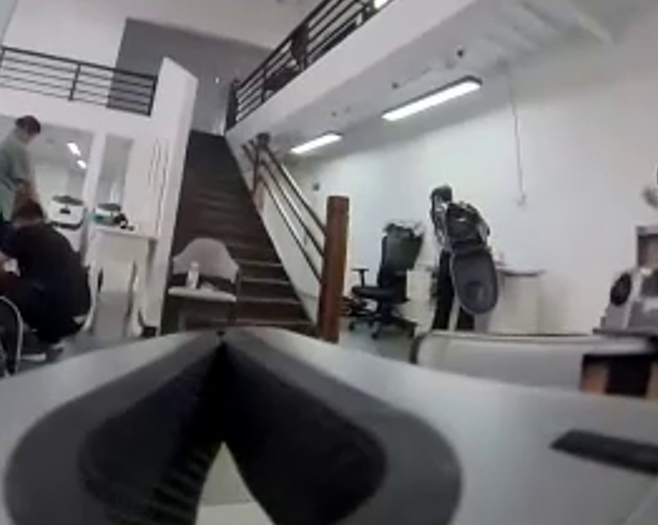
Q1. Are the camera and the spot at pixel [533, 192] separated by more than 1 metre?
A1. Yes

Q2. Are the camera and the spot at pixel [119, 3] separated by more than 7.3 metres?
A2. No

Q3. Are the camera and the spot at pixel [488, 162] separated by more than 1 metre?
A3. Yes

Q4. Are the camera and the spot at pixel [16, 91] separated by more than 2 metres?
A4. Yes

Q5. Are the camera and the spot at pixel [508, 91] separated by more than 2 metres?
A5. Yes

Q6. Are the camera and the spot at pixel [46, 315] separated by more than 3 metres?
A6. No

